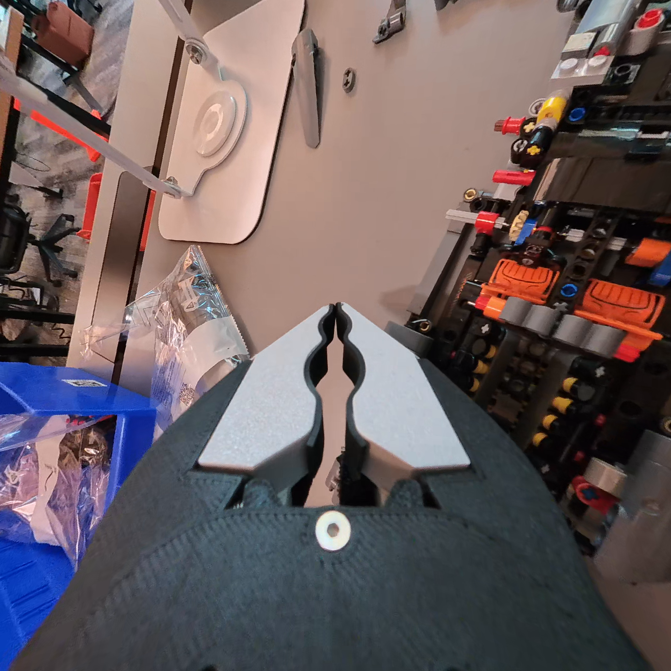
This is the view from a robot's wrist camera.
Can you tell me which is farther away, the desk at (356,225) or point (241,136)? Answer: Point (241,136).
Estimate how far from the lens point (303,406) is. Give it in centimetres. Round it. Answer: Roughly 8 cm.
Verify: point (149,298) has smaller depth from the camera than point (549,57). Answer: No.
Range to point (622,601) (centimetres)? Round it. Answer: Roughly 12 cm.
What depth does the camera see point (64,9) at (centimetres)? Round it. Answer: Roughly 261 cm.
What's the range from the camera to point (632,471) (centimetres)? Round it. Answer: Roughly 9 cm.
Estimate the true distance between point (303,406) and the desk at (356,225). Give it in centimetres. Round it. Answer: Roughly 15 cm.
